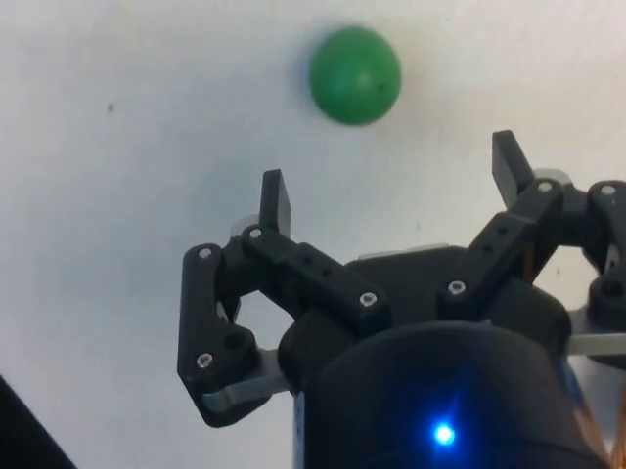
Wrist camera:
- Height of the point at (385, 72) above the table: 3.5 centimeters
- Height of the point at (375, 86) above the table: 3.9 centimeters
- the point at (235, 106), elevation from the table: 0.0 centimeters
